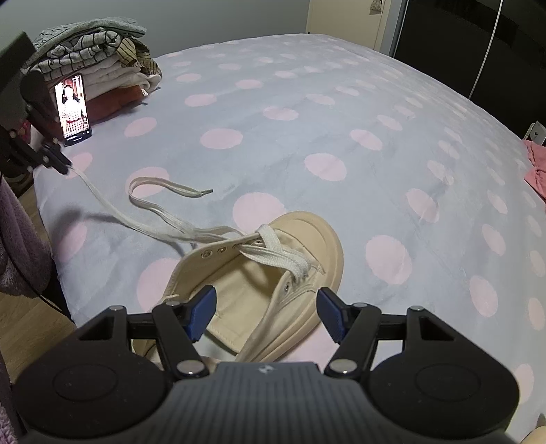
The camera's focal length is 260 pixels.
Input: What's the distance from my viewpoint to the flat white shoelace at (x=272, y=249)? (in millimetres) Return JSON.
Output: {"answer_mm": 216}
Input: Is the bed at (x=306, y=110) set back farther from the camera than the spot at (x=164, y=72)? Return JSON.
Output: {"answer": false}
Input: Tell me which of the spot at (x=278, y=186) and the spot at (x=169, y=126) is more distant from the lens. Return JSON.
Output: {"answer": "spot at (x=169, y=126)"}
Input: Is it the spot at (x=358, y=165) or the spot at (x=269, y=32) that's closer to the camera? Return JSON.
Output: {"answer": "spot at (x=358, y=165)"}
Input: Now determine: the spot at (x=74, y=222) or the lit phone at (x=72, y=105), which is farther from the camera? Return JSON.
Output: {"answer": "lit phone at (x=72, y=105)"}
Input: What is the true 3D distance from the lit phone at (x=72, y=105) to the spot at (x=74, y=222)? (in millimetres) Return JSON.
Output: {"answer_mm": 314}
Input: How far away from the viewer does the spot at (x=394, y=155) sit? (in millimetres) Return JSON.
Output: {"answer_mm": 474}
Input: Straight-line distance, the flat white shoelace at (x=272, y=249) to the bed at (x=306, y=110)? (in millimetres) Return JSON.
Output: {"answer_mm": 431}
